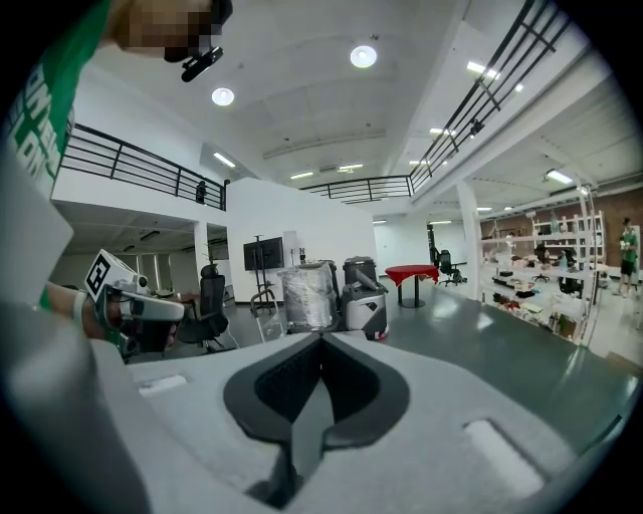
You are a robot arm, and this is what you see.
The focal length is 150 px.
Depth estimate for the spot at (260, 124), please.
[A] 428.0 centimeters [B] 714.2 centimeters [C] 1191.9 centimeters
[A]
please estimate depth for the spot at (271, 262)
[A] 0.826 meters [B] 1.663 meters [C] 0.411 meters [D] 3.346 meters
[D]
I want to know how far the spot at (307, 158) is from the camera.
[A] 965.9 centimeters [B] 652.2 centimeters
[B]
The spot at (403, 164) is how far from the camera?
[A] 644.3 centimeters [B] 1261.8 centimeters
[A]
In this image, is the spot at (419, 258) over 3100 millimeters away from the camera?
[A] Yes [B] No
[A]
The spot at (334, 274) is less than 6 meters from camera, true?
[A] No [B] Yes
[B]
